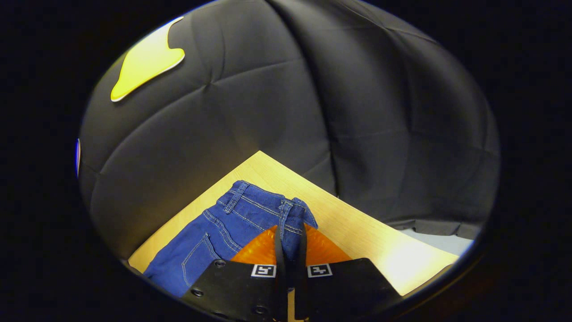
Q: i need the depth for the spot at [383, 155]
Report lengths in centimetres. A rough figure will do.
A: 37 cm
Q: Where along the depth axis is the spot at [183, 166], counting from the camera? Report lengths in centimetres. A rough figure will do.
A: 23 cm
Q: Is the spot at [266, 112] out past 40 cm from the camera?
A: no
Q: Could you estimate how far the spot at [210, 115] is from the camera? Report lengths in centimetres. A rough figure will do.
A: 22 cm
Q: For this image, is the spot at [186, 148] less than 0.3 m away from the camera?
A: yes
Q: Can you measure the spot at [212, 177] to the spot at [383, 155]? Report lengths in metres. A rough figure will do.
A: 0.48 m
